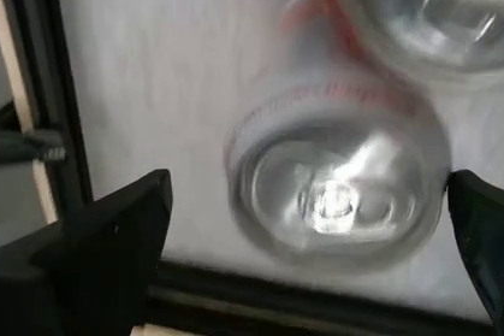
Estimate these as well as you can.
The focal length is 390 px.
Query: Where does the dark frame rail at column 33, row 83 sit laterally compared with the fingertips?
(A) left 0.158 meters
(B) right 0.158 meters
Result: (A)
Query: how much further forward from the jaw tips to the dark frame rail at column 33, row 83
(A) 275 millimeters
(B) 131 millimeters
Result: (B)
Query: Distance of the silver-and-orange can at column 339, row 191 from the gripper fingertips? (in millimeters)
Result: 9 millimeters.
